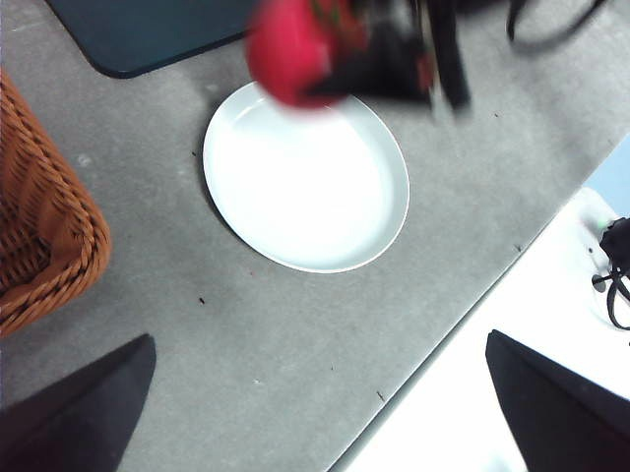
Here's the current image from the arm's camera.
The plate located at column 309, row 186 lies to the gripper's left.
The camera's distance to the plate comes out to 40 cm.
